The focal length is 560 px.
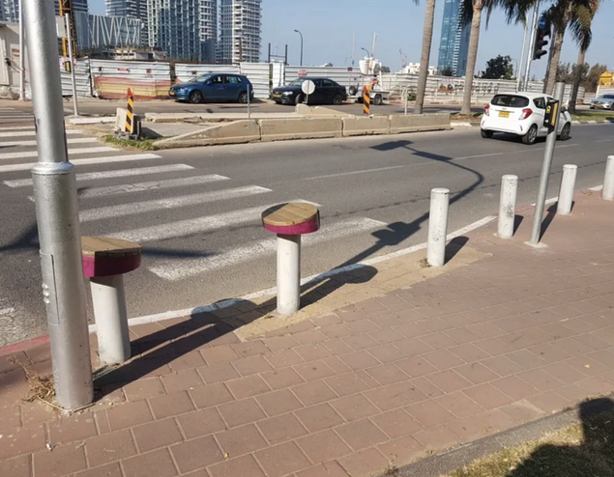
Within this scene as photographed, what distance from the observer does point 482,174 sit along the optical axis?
42.3 ft

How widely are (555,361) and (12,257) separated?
5.64m

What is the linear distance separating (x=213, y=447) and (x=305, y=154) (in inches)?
455

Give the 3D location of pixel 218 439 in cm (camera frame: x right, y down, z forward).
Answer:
(-51, 115, 317)

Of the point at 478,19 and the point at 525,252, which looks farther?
the point at 478,19

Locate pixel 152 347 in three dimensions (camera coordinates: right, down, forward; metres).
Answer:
(-1.18, 0.83, 4.24)

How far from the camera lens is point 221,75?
29.6 meters

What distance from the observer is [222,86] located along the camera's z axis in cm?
2952

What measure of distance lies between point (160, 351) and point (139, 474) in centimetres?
136

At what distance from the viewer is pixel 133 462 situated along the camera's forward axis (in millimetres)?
2955

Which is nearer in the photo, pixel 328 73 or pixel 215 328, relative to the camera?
pixel 215 328

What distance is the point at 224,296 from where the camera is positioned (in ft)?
18.1

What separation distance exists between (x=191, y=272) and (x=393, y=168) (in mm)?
7871

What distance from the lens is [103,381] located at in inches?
145

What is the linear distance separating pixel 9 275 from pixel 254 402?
3.55 metres

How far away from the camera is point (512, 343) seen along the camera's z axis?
4543mm

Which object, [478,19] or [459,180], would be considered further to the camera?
[478,19]

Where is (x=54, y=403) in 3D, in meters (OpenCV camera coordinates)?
(-1.54, 1.01, 3.40)

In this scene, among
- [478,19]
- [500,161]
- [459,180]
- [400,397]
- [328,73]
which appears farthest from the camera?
[328,73]

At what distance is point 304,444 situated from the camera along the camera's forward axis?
3168mm

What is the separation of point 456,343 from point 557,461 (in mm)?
1478

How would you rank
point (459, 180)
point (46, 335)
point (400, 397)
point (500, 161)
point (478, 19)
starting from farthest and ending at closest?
point (478, 19), point (500, 161), point (459, 180), point (46, 335), point (400, 397)

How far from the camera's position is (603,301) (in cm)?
554
